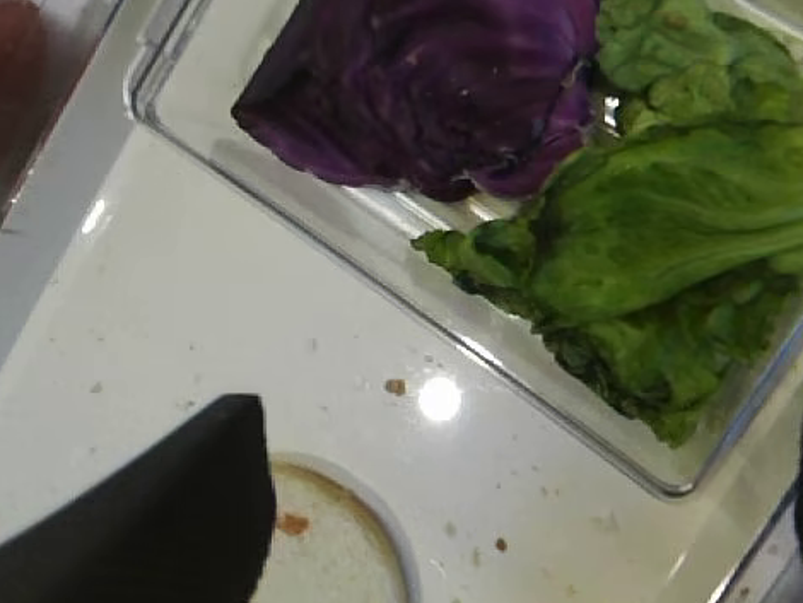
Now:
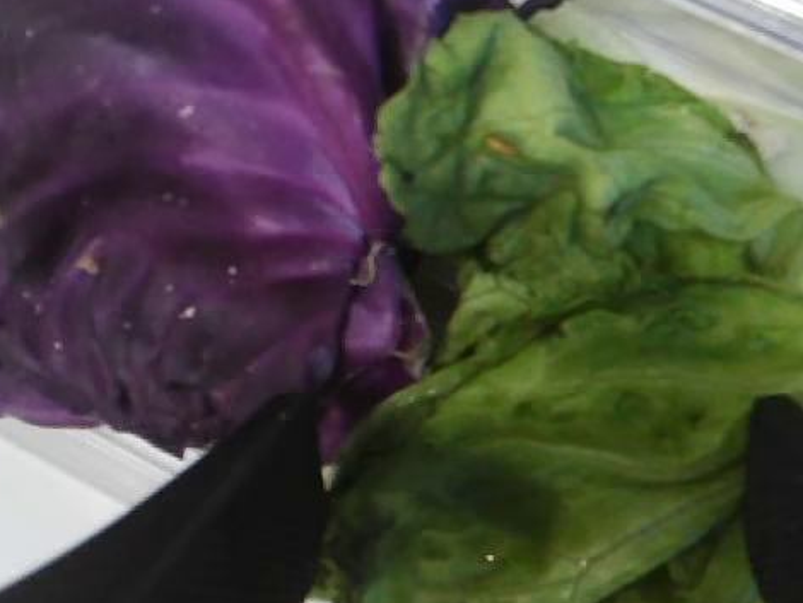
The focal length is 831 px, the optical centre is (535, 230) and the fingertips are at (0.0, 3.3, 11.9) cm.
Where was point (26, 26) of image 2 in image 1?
out of view
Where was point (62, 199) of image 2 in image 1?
[413, 16]
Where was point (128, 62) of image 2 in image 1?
out of view
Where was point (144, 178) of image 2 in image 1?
[460, 10]
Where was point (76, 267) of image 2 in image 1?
[405, 59]
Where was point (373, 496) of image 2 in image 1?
[562, 208]
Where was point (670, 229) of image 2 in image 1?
[758, 82]
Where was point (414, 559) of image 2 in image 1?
[576, 250]
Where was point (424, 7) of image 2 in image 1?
out of view
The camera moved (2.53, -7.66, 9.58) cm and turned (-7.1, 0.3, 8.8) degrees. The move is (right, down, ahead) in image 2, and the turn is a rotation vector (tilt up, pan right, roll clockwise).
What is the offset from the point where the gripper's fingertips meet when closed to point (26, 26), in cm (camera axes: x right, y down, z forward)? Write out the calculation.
Same point in image 1: out of view, so can't triangulate
Depth by eye ≈ 12.2 cm
Right of the camera = (x - centre x) · depth / focal length = (26 - 535) · 12.2 / 831 = -7.5 cm
Down from the camera = (y - centre y) · depth / focal length = (26 - 230) · 12.2 / 831 = -3.0 cm
Offset = (right, down, depth) - fingertips = (-7.5, -3.0, 12.2) - (0.0, 3.3, 11.9) = (-7.5, -6.3, 0.3) cm
Would closing now pinch that exact spot? no
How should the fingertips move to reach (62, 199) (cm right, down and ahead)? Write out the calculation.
Same point in image 1: (413, 16)
Lens distortion: small
Corrected for the turn = (413, 16) rotated by (7.1, -0.3, -8.8) degrees = (363, -75)
Disparity in x = 363 - 62 = 301 px
Pixels from centre = 363 - 535 = -172 px
Depth = (focal length · move right - pixels from centre · move ahead) / disparity = (831 · 2.53 - (-172) · 9.58) / 301 = (2102.43 - (-1647.76)) / 301 = 3750.19 / 301 = 12.5 cm
Right of the camera = (x - centre x) · depth / focal length = (62 - 535) · 12.5 / 831 = -7.1 cm
Down from the camera = (y - centre y) · depth / focal length = (199 - 230) · 12.5 / 831 = -0.5 cm
Offset = (right, down, depth) - fingertips = (-7.1, -0.5, 12.5) - (0.0, 3.3, 11.9) = (-7.1, -3.8, 0.6) cm
Would closing now pinch that exact spot? no
